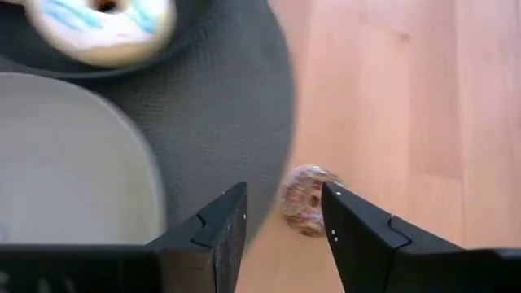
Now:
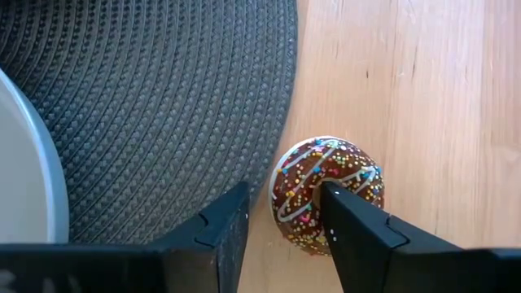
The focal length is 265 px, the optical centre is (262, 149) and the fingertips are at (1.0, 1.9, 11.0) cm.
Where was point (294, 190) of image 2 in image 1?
[296, 197]
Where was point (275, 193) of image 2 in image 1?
[284, 199]
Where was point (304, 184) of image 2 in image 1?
[301, 193]
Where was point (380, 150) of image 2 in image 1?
[348, 175]
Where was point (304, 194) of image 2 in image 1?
[301, 200]
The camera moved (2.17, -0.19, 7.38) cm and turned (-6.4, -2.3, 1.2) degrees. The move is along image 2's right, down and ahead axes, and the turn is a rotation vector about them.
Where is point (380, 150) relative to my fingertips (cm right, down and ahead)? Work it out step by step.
Match in image 1: (348, 175)
Lens distortion: small, but the parallax is too slight for a reliable depth
Estimated depth ≈ 12.6 cm
Right of the camera = (x - centre x) * depth / focal length = (380 - 262) * 12.6 / 265 = 5.6 cm
Down from the camera = (y - centre y) * depth / focal length = (150 - 149) * 12.6 / 265 = 0.0 cm
From the fingertips = (right, down, depth) - fingertips = (5.6, 0.0, 12.6) - (1.0, 1.9, 11.0) = (4.6, -1.9, 1.6) cm
Between the fingers? no
